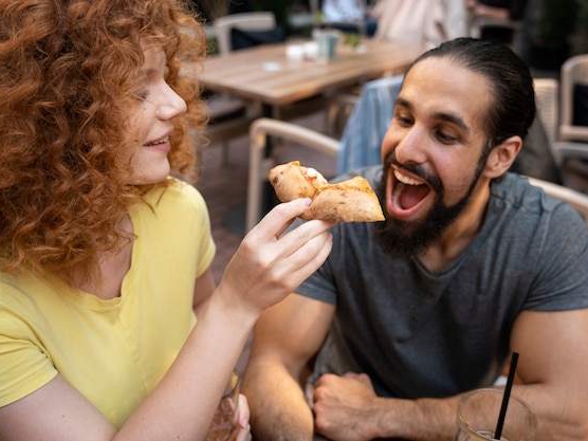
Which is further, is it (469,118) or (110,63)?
(469,118)

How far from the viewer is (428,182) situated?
5.75 feet

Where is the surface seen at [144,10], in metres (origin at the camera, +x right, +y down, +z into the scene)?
(-0.31, -0.44, 1.30)

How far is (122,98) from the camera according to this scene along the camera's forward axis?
4.17ft

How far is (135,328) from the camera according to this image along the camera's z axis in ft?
4.97

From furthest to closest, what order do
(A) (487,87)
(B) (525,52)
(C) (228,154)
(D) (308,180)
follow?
(B) (525,52)
(C) (228,154)
(A) (487,87)
(D) (308,180)

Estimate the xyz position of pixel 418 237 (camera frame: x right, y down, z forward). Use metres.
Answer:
(0.35, 0.05, 1.76)

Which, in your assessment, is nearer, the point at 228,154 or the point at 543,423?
the point at 543,423

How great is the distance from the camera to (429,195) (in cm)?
179

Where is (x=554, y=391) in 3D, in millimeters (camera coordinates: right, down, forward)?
(679, 447, 1626)

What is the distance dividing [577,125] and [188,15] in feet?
11.9

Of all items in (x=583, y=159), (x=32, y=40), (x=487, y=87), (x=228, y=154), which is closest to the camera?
(x=32, y=40)

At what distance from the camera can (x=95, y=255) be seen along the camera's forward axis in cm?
144

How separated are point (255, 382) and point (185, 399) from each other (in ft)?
1.54

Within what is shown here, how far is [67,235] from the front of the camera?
1288 millimetres

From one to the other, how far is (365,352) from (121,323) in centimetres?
79

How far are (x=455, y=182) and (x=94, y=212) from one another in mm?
989

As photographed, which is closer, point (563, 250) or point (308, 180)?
point (308, 180)

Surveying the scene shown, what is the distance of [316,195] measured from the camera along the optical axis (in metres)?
1.33

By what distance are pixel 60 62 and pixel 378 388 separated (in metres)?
1.34

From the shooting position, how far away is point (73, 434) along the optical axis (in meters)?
1.24

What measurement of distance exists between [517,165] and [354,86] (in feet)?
9.50

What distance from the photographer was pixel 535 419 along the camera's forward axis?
4.09 ft
